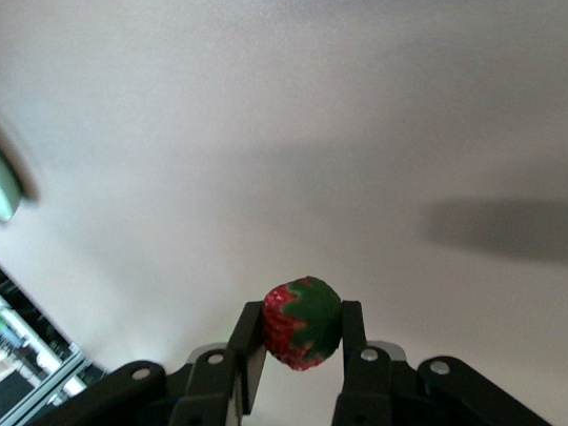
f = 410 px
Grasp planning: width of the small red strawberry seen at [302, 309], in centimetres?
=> 2.7 centimetres.
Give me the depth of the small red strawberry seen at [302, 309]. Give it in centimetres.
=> 14.1 centimetres.
